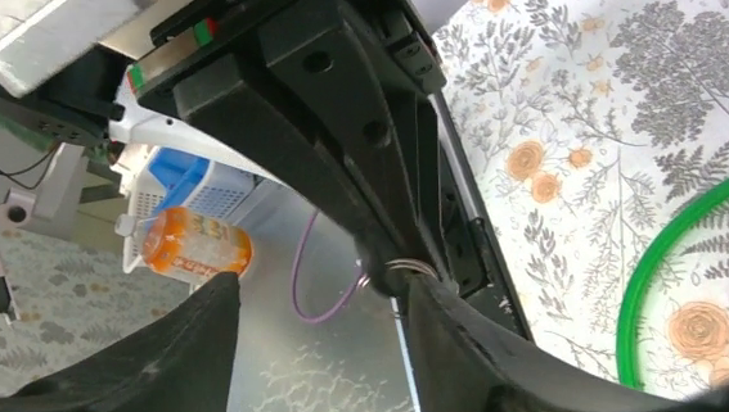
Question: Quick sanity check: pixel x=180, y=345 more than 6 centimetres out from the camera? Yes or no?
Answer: Yes

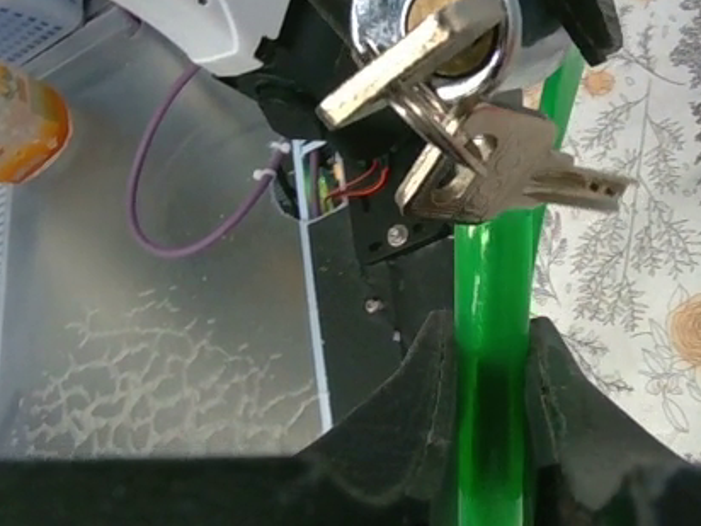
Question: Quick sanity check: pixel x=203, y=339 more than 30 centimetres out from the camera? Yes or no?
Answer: Yes

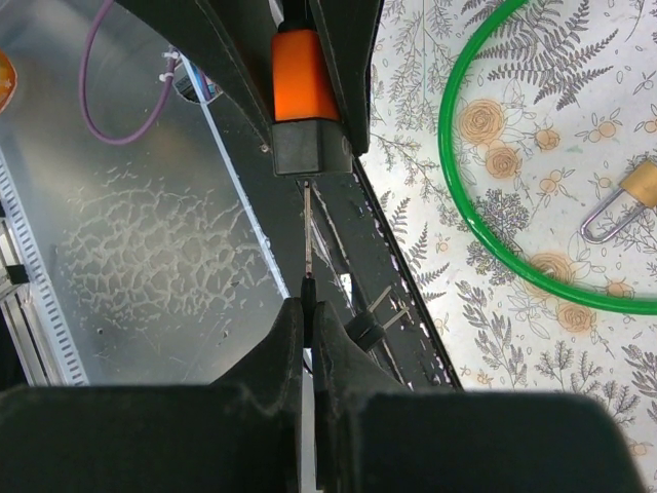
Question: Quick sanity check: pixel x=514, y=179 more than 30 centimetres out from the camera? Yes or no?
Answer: Yes

